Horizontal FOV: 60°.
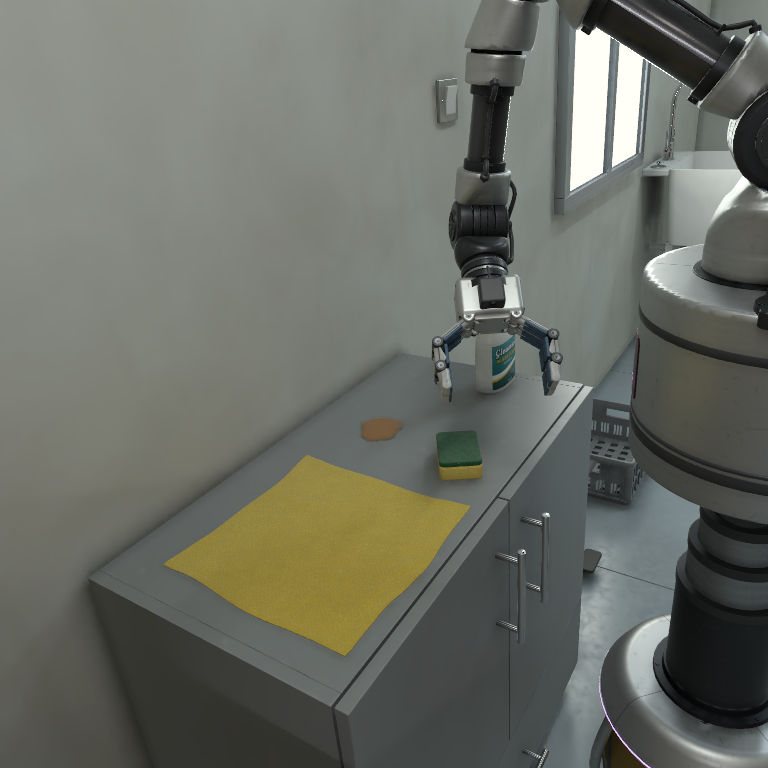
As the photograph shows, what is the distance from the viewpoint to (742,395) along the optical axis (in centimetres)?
74.7

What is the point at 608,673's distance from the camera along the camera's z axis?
3.881 feet

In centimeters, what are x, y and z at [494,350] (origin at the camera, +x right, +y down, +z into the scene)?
(20.0, -6.1, 120.2)

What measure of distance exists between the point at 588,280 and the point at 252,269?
6.075 ft

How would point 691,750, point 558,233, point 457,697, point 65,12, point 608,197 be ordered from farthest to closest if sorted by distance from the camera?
1. point 608,197
2. point 558,233
3. point 691,750
4. point 457,697
5. point 65,12

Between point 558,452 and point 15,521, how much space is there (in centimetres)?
80.3

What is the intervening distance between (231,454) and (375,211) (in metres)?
0.549

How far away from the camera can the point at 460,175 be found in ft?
2.940

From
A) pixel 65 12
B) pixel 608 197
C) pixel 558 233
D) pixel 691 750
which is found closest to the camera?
pixel 65 12

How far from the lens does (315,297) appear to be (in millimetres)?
1178

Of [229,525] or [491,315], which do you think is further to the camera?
[229,525]

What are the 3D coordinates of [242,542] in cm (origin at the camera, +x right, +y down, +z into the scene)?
(-19.4, 21.7, 91.0)

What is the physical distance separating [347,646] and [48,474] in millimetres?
413

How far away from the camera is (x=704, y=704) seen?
3.463 ft

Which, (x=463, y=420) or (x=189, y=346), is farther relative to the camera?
(x=463, y=420)

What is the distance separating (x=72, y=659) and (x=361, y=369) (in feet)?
2.328

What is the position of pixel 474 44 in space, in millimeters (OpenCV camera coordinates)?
(111, -415, 814)

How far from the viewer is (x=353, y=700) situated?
2.203 ft

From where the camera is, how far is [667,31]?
0.741 meters

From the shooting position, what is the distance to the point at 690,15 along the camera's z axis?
0.742m

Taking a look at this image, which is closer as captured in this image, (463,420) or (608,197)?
(463,420)

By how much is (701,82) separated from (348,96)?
609 mm

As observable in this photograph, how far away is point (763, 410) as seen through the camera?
74.0cm
